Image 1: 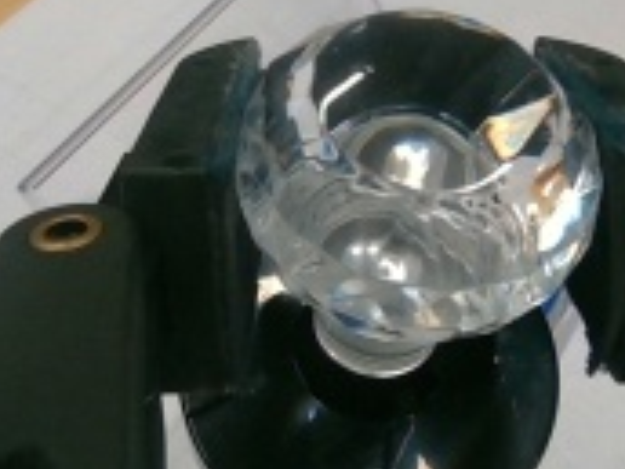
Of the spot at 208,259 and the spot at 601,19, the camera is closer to the spot at 208,259.
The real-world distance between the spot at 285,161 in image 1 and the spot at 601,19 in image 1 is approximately 28.7cm.
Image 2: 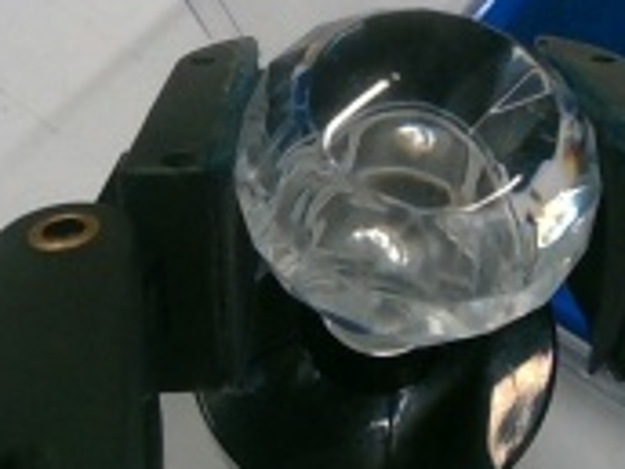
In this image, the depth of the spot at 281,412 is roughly 10.9cm.
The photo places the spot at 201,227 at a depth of 8.3cm.
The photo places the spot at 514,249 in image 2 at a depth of 8.8cm.
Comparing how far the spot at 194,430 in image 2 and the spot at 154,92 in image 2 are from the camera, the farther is the spot at 154,92 in image 2.
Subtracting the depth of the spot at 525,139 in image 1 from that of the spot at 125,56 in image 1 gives 28.0cm.
